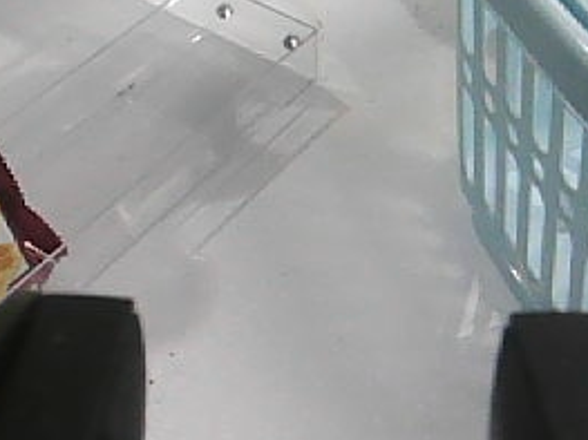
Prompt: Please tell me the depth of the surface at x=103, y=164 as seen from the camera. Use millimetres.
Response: 526 millimetres

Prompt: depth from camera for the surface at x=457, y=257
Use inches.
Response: 18.9 inches

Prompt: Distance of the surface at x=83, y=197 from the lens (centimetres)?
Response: 51.2 centimetres

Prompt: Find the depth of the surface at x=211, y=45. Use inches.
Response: 22.9 inches

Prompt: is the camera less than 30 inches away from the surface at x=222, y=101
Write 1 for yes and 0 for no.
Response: 1

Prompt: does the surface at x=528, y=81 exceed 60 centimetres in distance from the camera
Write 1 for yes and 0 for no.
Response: 0

